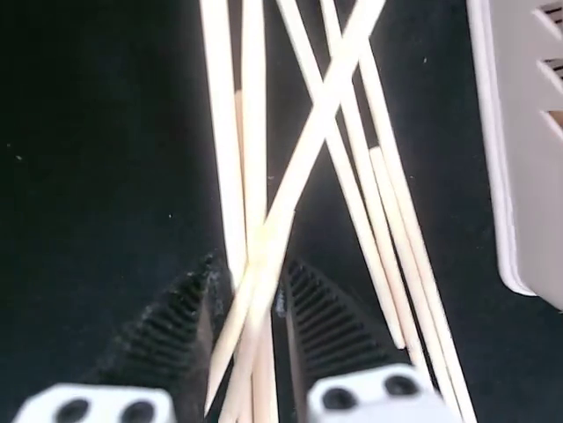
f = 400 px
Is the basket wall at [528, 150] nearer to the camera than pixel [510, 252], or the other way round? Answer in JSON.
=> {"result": "basket wall at [528, 150]"}
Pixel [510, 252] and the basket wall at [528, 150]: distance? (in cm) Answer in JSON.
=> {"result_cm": 4.9}
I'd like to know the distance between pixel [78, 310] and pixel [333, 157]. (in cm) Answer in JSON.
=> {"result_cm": 11.6}
